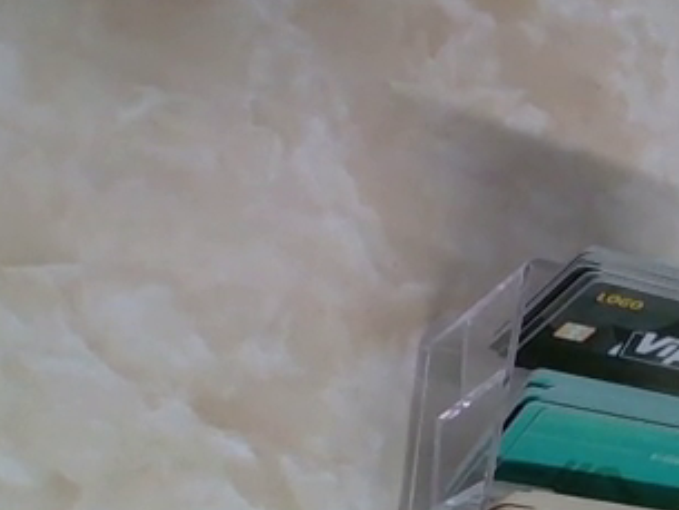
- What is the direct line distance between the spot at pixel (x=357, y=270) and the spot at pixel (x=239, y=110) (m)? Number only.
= 0.071
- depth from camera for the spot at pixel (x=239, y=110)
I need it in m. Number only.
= 0.309
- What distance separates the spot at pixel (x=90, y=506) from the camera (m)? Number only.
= 0.273
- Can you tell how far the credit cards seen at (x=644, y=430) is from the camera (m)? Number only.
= 0.272
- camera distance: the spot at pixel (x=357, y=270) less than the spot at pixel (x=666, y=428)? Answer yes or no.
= no
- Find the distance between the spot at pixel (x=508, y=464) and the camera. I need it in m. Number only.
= 0.275
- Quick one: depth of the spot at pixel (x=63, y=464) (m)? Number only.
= 0.272
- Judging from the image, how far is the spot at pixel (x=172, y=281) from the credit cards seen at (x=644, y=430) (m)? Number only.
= 0.155
